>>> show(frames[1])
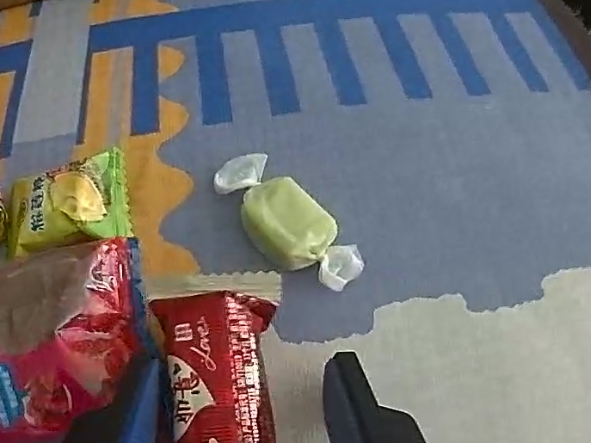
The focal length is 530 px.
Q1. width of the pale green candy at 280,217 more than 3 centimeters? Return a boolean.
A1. False

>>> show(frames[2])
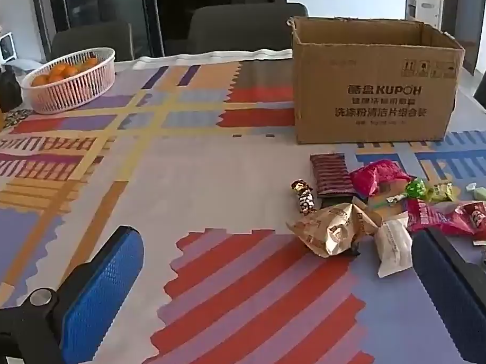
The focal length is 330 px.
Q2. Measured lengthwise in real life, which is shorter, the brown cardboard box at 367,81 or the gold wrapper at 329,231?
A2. The gold wrapper

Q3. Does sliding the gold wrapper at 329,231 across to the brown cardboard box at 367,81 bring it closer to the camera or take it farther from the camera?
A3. Farther

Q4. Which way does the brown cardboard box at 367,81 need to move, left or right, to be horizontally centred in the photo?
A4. Left

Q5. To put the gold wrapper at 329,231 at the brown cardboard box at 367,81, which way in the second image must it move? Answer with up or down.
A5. Up

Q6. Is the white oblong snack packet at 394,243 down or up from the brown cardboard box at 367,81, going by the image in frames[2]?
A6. Down

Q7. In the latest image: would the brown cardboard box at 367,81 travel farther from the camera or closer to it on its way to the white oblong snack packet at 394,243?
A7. Closer

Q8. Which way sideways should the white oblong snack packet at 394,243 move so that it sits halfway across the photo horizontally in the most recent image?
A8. Left

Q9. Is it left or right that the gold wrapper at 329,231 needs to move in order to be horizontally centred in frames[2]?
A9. Left

